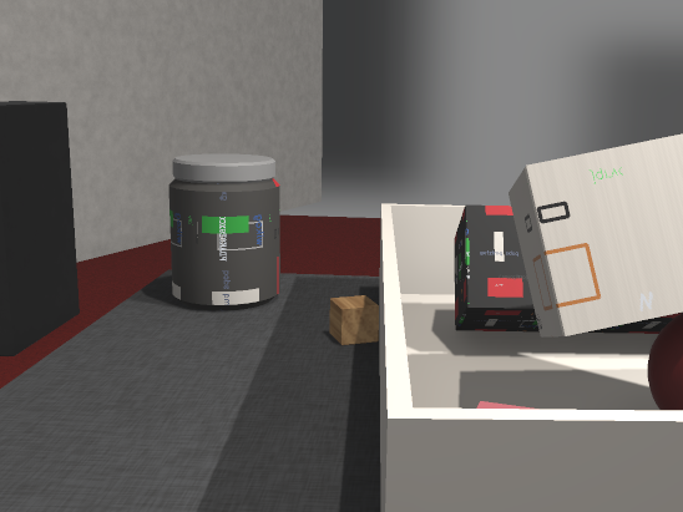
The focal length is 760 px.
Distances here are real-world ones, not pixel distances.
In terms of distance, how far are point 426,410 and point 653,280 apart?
163 mm

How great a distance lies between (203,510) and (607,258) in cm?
20.2

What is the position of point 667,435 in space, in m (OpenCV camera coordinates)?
(0.094, 0.052, 0.214)

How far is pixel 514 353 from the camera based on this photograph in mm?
478

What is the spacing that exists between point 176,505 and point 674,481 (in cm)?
19.3

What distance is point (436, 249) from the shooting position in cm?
60.5

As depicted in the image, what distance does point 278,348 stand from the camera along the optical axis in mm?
497

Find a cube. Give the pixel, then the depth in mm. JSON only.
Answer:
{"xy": [354, 319], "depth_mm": 499}

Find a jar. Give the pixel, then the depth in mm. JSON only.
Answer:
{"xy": [224, 231], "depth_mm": 558}

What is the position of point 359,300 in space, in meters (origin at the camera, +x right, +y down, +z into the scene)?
(0.012, 0.030, 0.512)

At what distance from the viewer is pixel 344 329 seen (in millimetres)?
499

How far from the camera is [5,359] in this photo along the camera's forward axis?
2.447 meters

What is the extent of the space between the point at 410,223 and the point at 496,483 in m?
0.393

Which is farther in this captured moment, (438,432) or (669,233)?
(669,233)

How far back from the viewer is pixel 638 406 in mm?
397

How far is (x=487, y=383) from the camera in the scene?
430 millimetres

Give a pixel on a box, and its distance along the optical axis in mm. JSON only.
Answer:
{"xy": [659, 228], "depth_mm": 334}

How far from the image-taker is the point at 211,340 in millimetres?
511
